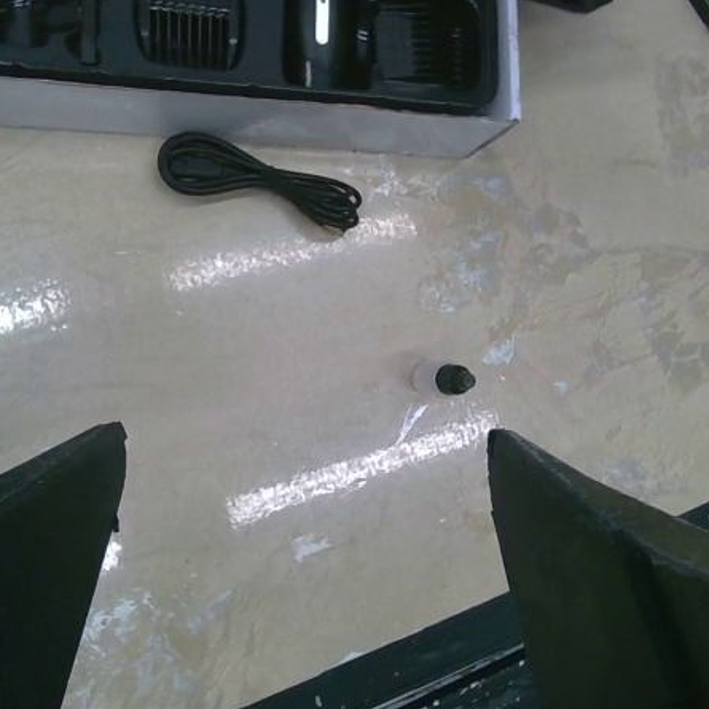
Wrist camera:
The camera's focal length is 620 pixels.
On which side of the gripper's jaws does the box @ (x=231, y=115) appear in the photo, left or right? Left.
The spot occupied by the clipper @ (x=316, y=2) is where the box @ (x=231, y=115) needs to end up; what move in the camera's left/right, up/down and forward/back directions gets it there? 4.2 cm right / 5.7 cm up / 0.0 cm back.
